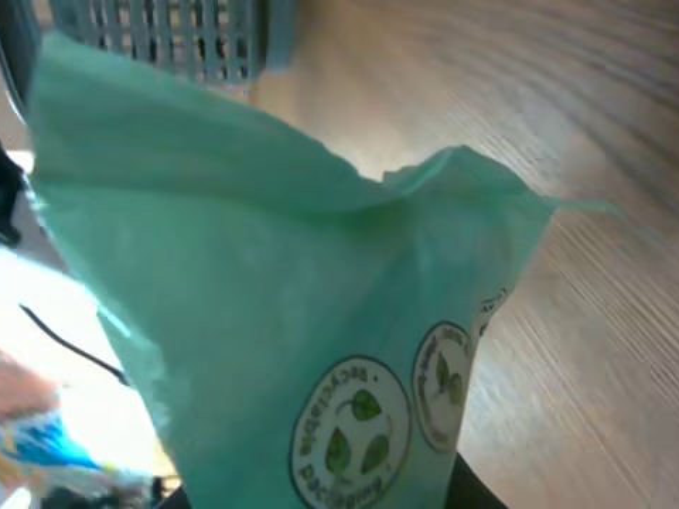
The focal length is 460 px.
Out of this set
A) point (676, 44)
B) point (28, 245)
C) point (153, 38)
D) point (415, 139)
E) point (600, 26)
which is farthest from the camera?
point (153, 38)

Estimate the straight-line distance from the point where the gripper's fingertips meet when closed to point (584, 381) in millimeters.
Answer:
104

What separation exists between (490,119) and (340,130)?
203mm

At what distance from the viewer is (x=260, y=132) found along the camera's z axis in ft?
0.244

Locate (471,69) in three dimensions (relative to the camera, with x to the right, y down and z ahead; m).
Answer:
(0.057, -0.080, 0.199)

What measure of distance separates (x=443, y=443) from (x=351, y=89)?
314mm

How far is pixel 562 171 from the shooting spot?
0.510ft

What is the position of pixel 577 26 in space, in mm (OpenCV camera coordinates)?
(75, -72, 144)

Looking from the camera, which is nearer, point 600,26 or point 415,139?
point 600,26

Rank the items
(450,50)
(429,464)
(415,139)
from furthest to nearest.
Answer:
1. (415,139)
2. (450,50)
3. (429,464)

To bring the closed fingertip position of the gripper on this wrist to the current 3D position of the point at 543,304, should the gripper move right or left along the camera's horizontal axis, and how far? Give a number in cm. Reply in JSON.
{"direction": "right", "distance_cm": 7.8}

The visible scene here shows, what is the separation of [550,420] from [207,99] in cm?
16.6

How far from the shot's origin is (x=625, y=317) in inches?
5.42

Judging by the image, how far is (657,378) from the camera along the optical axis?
0.425 ft

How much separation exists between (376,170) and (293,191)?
0.799 ft

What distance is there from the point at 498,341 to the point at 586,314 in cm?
5.2

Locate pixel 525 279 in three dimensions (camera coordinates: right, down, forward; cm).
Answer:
(7.2, 1.0, 17.9)

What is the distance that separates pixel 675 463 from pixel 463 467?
3.95 inches

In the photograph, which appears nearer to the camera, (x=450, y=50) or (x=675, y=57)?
(x=675, y=57)

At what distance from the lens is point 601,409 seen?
0.149 m

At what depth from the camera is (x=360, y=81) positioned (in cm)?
32.5

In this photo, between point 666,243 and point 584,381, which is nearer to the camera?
point 666,243

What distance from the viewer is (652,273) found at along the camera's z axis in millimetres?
128

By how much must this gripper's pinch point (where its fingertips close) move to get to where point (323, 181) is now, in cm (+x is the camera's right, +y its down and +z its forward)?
(-0.1, -4.7, -1.8)

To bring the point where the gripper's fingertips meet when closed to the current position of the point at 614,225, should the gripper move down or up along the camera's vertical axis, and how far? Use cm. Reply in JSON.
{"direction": "up", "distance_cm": 4.3}

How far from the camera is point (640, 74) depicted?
12.6 centimetres

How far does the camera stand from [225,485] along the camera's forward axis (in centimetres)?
6.0
